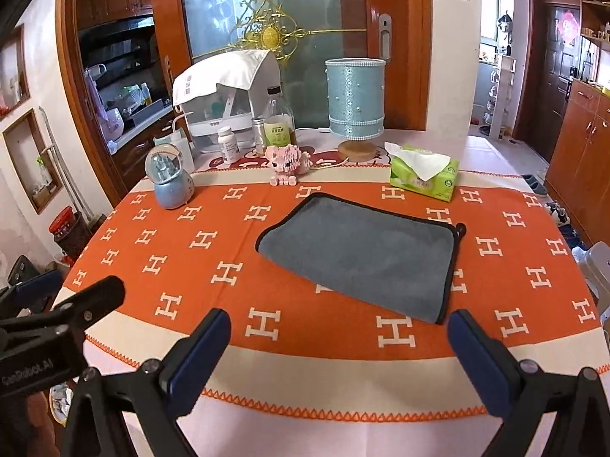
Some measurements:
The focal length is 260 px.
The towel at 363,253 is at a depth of 39.8 cm.
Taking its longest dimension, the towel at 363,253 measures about 30.1 cm.
